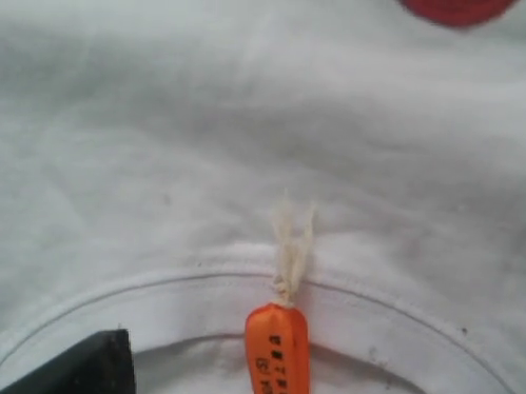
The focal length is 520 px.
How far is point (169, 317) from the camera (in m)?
0.15
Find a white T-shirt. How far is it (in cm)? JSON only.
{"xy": [486, 168], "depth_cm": 13.6}
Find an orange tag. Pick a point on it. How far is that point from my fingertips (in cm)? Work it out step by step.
Where the fingertips would meet: pixel (342, 367), depth ≈ 12.0 cm
Orange tag: pixel (277, 336), depth ≈ 13.0 cm
Forward = object depth - fingertip depth = 13.0 - 12.0 = 1.0 cm
Right of the fingertips ≈ -1.6 cm
Down from the fingertips ≈ -0.5 cm
Total distance = sqrt(forward^2 + right^2 + down^2) = sqrt(1.0^2 + (-1.6)^2 + (-0.5)^2) = 2.0 cm
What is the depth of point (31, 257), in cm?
15.2
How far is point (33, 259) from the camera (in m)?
0.15
